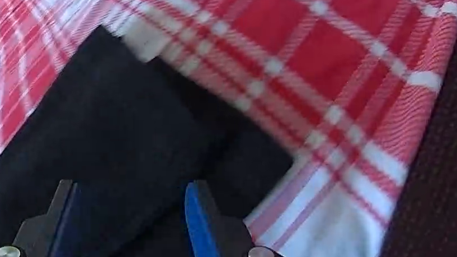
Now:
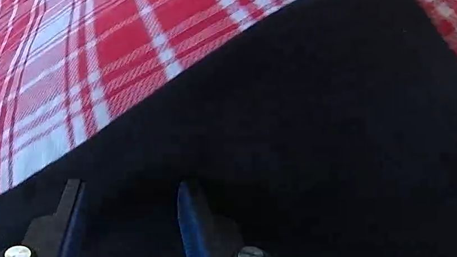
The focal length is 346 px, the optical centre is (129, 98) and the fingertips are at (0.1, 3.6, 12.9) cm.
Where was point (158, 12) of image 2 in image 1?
[30, 92]
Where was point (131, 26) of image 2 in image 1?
[17, 108]
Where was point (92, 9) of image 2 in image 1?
[1, 98]
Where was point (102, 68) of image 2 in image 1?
[3, 143]
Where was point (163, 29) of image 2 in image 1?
[31, 106]
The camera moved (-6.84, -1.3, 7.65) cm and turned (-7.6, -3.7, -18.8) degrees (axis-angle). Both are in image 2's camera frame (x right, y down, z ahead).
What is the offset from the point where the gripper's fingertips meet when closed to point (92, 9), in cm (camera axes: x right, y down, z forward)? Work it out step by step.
In image 1: (1, 98)
Lens distortion: too large to triangulate
Depth by eye ≈ 27.2 cm
Right of the camera ≈ -3.0 cm
Down from the camera ≈ -7.2 cm
From the fingertips = (right, down, depth) − fingertips = (-3.0, -7.2, 27.2) − (0.1, 3.6, 12.9) = (-3.1, -10.8, 14.3) cm
Between the fingers? no
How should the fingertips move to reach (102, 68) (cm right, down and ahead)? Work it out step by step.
In image 1: (3, 143)
Lens distortion: too large to triangulate
Depth by eye ≈ 19.1 cm
Right of the camera = (x − centre x) × depth ÷ focal length = (102 − 129) × 19.1 ÷ 346 = -1.5 cm
Down from the camera = (y − centre y) × depth ÷ focal length = (68 − 98) × 19.1 ÷ 346 = -1.7 cm
From the fingertips = (right, down, depth) − fingertips = (-1.5, -1.7, 19.1) − (0.1, 3.6, 12.9) = (-1.6, -5.3, 6.2) cm
Between the fingers? no
